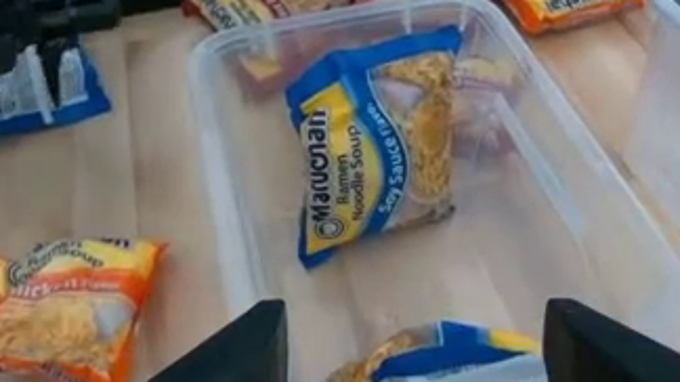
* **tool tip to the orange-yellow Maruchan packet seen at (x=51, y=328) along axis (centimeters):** 24.9
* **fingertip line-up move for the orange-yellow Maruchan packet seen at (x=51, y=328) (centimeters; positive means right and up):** -19.0, -14.8
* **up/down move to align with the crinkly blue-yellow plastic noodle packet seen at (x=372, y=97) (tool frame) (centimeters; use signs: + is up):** -2.9
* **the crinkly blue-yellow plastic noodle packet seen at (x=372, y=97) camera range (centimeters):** 42.7
